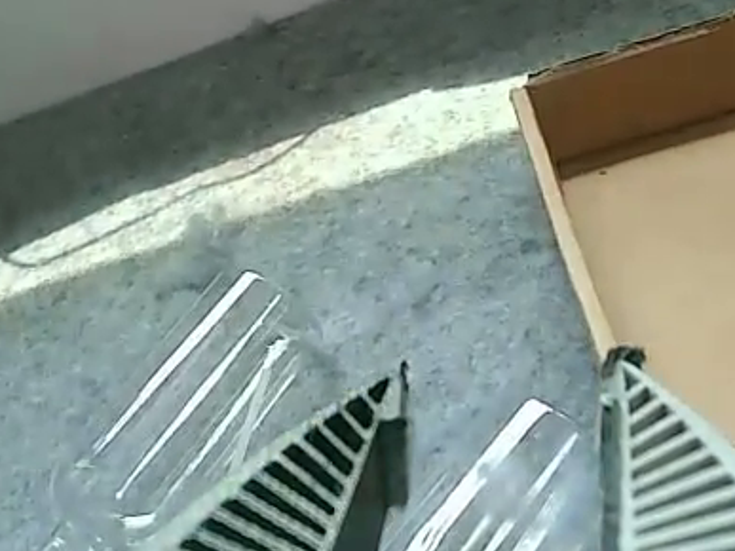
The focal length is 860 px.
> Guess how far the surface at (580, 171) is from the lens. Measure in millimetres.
approximately 310 mm
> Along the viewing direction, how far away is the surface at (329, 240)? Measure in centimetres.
approximately 33.9 cm
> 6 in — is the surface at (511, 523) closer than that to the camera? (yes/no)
no
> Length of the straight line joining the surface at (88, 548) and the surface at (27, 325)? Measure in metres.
approximately 0.116 m
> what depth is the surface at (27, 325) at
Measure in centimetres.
approximately 36.4 cm
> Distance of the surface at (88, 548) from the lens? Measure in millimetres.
approximately 282 mm
